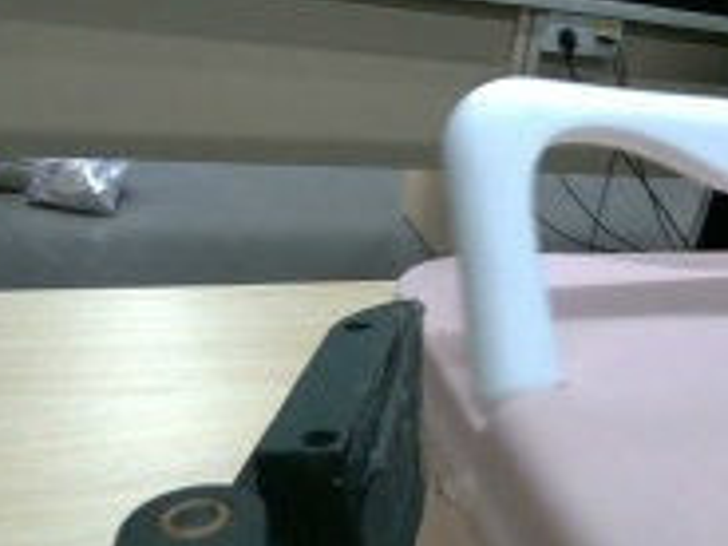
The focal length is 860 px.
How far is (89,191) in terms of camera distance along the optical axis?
2259 millimetres

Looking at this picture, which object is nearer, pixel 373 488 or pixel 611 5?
pixel 373 488

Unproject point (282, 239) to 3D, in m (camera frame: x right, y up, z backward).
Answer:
(-0.189, 0.082, -2.213)

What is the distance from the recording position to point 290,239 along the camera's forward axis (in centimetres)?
221.8

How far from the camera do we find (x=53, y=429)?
408 mm

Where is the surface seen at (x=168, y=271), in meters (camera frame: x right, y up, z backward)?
(-0.415, 0.002, -1.999)

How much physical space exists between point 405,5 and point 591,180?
834 millimetres

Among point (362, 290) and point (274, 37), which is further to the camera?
point (274, 37)

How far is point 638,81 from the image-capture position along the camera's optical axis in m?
1.73

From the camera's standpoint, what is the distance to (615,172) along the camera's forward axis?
6.099ft

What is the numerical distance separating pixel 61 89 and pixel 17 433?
128.6 centimetres

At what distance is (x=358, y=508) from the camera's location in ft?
0.24

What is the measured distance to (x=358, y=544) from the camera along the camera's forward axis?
74 mm

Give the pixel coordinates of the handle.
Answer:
(726, 152)

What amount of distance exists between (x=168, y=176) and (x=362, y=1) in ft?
3.69

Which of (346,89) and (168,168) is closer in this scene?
(346,89)

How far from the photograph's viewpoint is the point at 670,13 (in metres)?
1.64

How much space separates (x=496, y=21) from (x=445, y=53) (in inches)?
4.52
